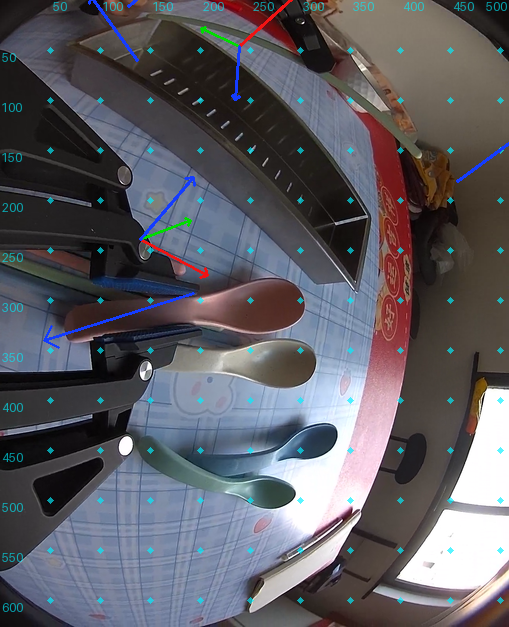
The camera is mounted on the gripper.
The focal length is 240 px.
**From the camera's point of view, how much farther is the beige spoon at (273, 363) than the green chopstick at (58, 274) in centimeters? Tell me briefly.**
The gap is 7.3 cm.

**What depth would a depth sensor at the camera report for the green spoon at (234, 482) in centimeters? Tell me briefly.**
Close to 13.4 cm.

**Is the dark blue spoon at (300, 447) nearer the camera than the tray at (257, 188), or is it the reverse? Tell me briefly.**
The tray is closer to the camera.

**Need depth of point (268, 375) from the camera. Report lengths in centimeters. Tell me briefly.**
It's about 16.1 cm away.

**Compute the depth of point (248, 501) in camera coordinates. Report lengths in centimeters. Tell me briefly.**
I'd estimate 15.5 cm.

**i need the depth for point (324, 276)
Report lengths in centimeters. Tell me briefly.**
Maybe 19.2 cm.

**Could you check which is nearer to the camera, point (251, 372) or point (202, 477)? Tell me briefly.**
Going with point (202, 477).

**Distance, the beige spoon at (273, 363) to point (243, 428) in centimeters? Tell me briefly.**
It's about 5.5 cm.

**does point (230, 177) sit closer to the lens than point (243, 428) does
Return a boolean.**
true

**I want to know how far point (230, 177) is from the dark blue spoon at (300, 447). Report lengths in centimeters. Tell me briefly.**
It's about 21.9 cm.

